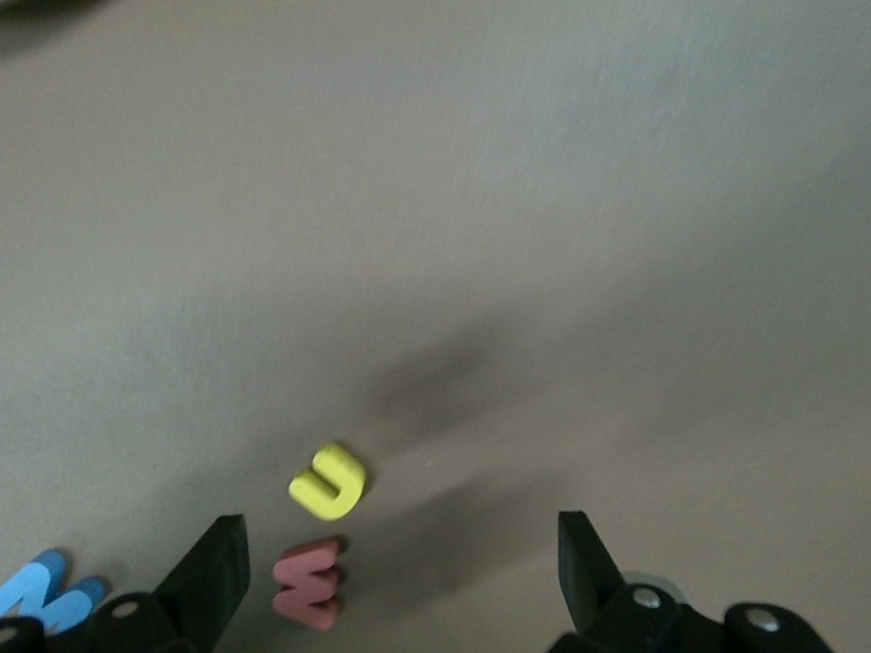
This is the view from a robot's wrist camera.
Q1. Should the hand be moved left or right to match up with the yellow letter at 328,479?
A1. That's left.

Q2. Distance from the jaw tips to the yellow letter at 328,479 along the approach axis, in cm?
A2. 4.2 cm forward.

